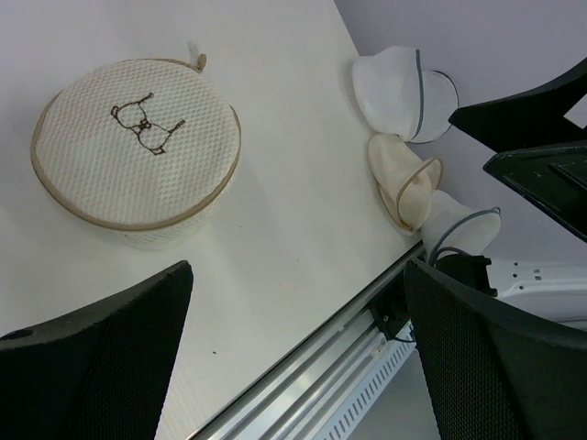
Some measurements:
The correct sideways move for the gripper to avoid the dark line drawing is to the right.
In image terms, to be aligned with the gripper, the basket @ (135, 147) must travel to the right.
